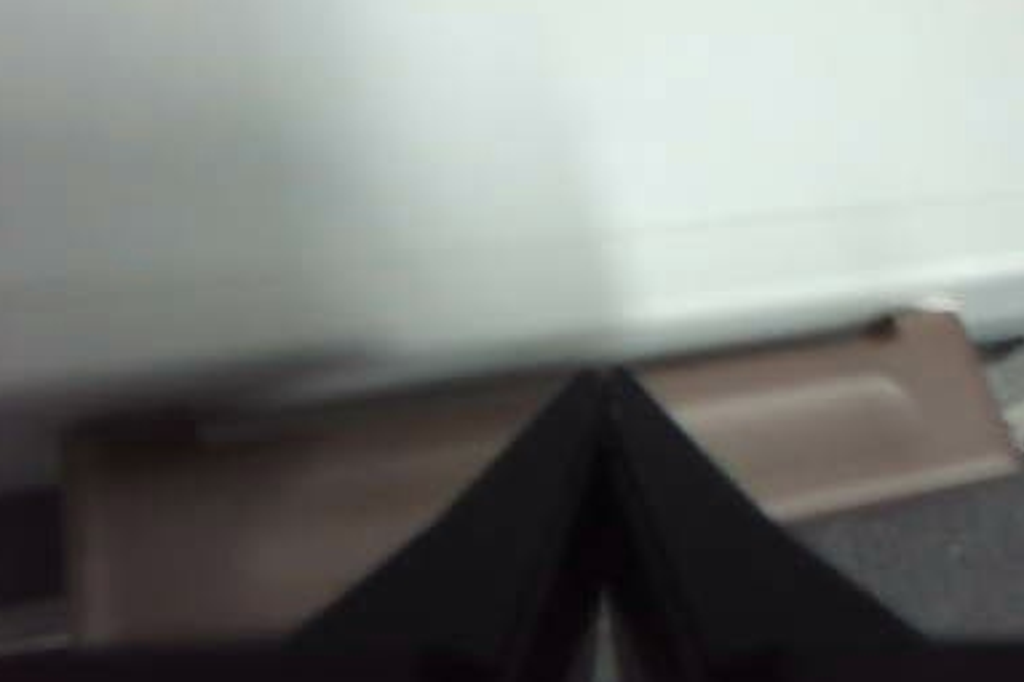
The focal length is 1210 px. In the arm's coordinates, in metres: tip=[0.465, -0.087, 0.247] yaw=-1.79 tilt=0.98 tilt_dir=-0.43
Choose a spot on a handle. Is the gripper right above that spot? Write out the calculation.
Handle: pixel (402, 480)
Spot straight below the gripper: (531, 495)
Error right in the picture ≈ -0.016 m
Error up in the picture ≈ 0.002 m
Picture right, in the arm's axes = (cos(yaw), sin(yaw)) = (cos(-1.79), sin(-1.79)) = (-0.217, -0.976)
Picture up, in the arm's axes = (-sin(yaw), cos(yaw)) = (0.976, -0.217)
Move = error right × picture right + error up × picture up = -0.016 × (-0.217, -0.976) + 0.002 × (0.976, -0.217) = (0.005, 0.015) m
Goal = tip + move = (0.465, -0.087) + (0.005, 0.015) = (0.470, -0.072) m
Distance to move = √(0.005² + 0.015²) = 0.016 m
Lined up (within 0.02 m)? 0.016 < 0.02, so yes
